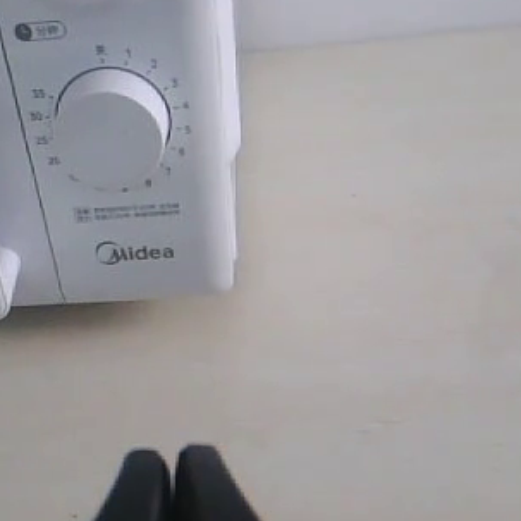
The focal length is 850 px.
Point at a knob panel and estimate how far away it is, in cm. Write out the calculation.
Position in the image: (110, 131)
Edges: (92, 186), (130, 72)
Size in pixels = √((130 − 92)² + (186 − 72)²) = 120 px
Actual size ≈ 5.1 cm
Distance = focal length × actual size ÷ size in pixels = 850 × 5.1 ÷ 120 = 36.1 cm
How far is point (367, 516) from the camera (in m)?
0.329
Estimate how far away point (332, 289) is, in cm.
44.2
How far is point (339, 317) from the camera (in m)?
0.424
